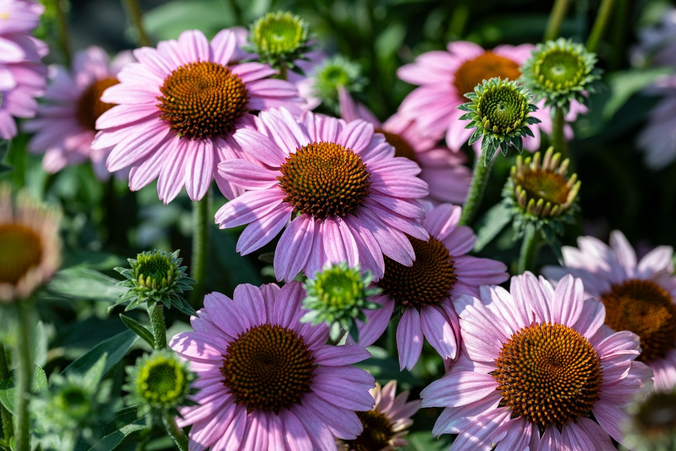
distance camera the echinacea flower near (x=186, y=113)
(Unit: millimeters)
389 millimetres.

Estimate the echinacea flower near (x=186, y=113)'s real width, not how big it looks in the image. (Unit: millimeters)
72 millimetres.

